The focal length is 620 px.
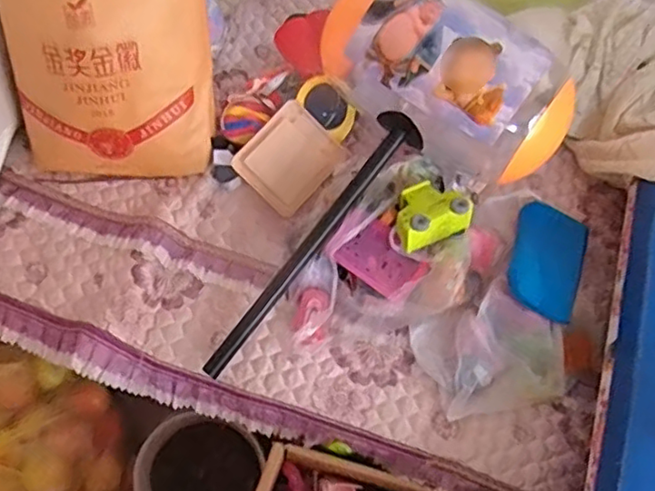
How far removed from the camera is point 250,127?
3.055ft

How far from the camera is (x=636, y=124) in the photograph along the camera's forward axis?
0.890m

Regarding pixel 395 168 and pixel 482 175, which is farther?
pixel 482 175

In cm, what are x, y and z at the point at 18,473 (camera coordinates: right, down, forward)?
(-49.3, 36.4, 94.4)

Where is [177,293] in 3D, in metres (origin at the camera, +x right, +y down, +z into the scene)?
(-0.216, 0.069, 0.869)

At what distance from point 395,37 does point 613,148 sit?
1.182 feet

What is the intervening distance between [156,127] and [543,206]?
0.580 metres

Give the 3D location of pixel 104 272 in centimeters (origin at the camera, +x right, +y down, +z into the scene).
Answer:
(-32.0, 3.9, 85.9)

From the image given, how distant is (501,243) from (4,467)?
0.846m

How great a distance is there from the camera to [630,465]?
685mm

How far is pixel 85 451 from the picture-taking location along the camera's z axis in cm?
98.4

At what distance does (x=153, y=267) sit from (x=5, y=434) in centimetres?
38.9

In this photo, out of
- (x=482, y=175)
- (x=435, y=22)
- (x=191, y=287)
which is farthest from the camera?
(x=482, y=175)

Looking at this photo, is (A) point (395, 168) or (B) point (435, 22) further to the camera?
(A) point (395, 168)

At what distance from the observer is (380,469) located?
84.6 cm

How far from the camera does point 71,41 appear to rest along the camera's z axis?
2.453ft

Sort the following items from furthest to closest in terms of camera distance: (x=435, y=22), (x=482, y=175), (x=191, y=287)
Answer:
(x=482, y=175), (x=191, y=287), (x=435, y=22)

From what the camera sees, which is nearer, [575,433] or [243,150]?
[575,433]

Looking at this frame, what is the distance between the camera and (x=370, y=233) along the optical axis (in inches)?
33.67

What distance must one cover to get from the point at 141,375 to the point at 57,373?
25.1 cm

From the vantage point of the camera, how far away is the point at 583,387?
85.9cm

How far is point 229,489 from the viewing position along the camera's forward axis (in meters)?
1.054

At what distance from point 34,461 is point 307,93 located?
728 mm
